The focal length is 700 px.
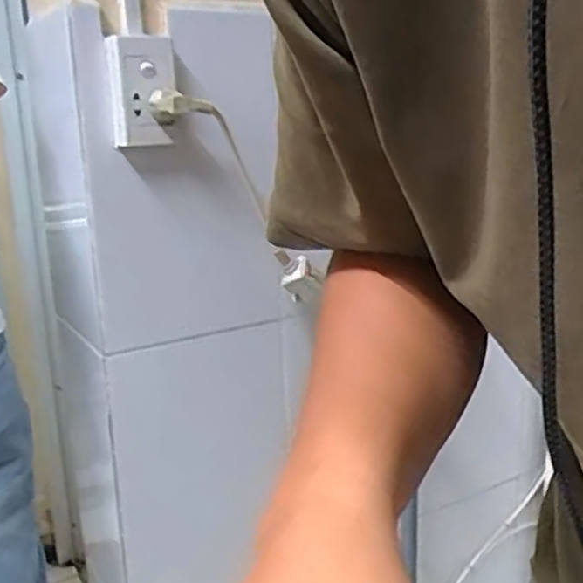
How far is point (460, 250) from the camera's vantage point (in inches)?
11.81

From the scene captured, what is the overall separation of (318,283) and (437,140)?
612 mm

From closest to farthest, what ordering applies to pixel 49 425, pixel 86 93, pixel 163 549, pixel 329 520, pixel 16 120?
pixel 329 520 < pixel 86 93 < pixel 163 549 < pixel 16 120 < pixel 49 425

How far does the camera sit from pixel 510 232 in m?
0.262

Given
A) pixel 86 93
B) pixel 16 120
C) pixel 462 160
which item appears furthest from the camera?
pixel 16 120

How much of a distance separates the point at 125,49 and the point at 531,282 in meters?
0.573

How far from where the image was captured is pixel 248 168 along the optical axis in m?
0.824

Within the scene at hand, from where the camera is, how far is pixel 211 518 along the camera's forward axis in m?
0.978

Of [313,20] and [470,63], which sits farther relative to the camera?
[313,20]

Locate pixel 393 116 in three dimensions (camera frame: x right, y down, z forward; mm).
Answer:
(39, -67, 269)

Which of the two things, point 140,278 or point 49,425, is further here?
point 49,425

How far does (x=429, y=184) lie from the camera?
28.3cm

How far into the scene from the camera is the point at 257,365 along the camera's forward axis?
99.7cm

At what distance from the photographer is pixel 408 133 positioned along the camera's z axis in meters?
0.271

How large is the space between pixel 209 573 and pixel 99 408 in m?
0.825

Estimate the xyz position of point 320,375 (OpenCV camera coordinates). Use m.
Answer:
(0.015, 0.042, 0.350)

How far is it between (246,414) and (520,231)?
78.1 centimetres

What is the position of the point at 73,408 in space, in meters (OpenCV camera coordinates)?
(-0.512, 0.276, 1.632)

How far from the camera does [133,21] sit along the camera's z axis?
28.61 inches

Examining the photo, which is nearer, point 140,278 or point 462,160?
point 462,160

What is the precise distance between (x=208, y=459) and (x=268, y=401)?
0.399ft

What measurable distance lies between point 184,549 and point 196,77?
0.622m

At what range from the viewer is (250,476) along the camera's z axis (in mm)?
1018
